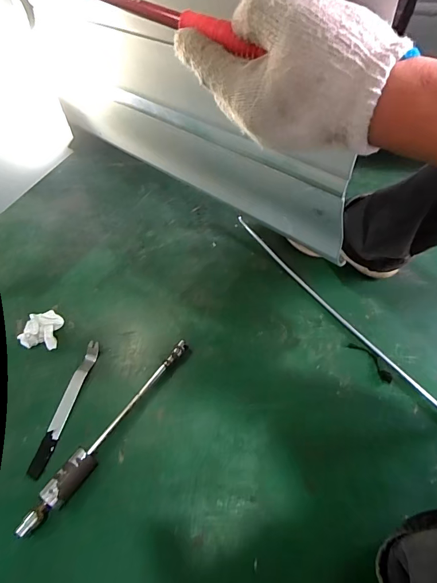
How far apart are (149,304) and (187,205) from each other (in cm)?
32.6

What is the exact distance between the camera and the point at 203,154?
0.451 m

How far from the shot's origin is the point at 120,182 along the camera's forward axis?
3.344 ft

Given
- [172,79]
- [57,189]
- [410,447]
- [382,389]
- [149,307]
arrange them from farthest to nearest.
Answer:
[57,189]
[149,307]
[382,389]
[410,447]
[172,79]

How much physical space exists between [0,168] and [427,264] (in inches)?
34.55

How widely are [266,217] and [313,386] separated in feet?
1.156

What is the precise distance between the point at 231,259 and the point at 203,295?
11.7 cm

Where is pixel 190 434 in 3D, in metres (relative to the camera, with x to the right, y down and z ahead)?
(-0.050, 0.250, 0.632)

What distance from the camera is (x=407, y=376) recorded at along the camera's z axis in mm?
694

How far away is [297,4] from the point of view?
0.204 metres

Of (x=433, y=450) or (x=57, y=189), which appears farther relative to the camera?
(x=57, y=189)

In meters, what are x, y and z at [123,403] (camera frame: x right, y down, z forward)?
(-0.167, 0.197, 0.635)

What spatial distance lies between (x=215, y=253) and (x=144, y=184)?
0.324 metres

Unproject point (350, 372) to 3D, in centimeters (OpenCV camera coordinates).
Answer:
(25.2, 15.4, 69.1)

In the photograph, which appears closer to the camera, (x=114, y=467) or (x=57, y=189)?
(x=114, y=467)

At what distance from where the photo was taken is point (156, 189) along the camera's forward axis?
3.284ft

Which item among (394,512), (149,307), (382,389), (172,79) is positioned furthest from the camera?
(149,307)

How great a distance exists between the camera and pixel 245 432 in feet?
2.091

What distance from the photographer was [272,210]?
45.9 centimetres

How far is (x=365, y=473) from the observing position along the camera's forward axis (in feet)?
1.907

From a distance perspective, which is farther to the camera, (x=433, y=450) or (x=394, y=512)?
(x=433, y=450)

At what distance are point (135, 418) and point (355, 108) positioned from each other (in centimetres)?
57.7

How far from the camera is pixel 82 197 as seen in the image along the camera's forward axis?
0.983m
